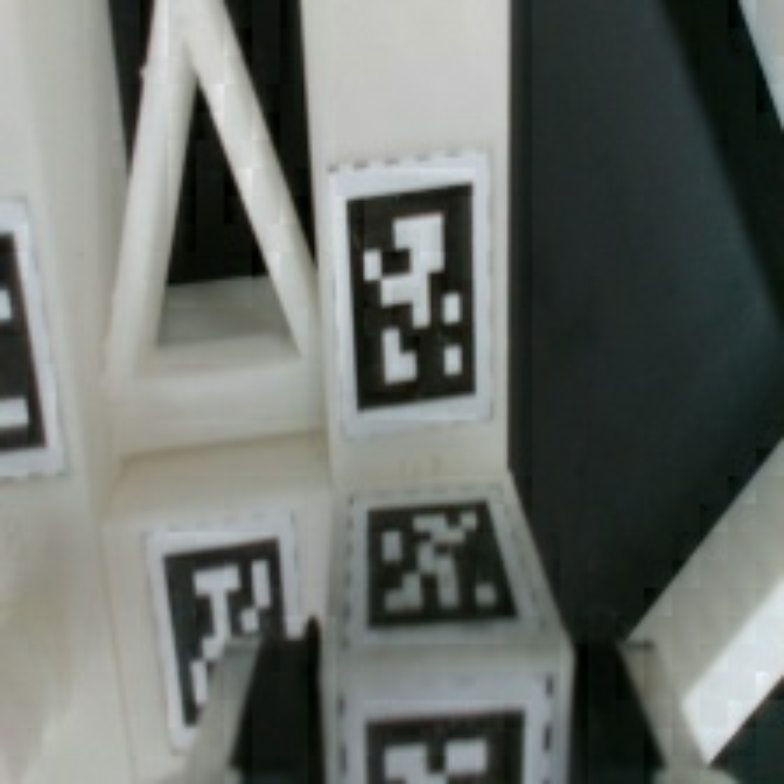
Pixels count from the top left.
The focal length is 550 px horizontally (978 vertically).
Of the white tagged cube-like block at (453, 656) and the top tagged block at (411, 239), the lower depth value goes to the white tagged cube-like block.
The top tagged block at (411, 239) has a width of 2.5 centimeters.
